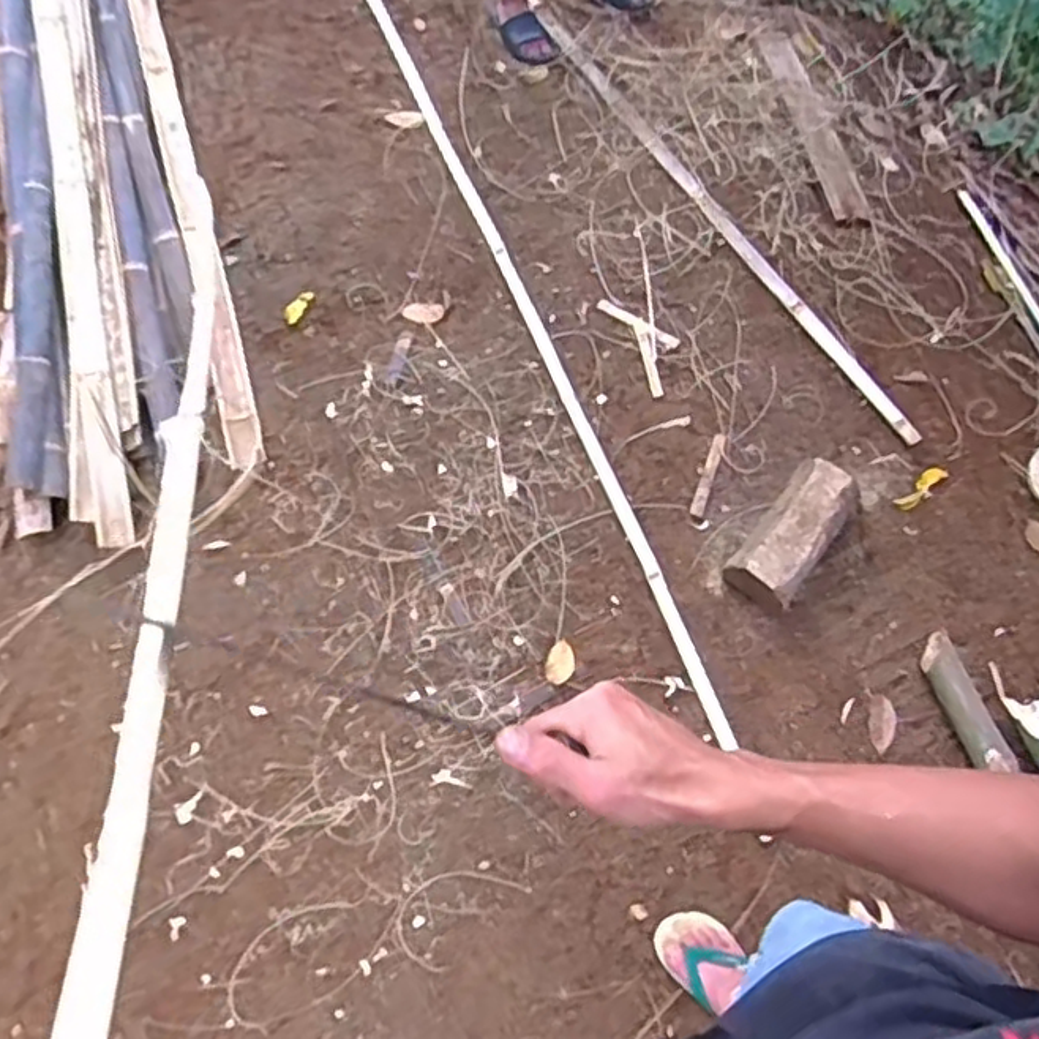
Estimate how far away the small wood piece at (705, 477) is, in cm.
181.0
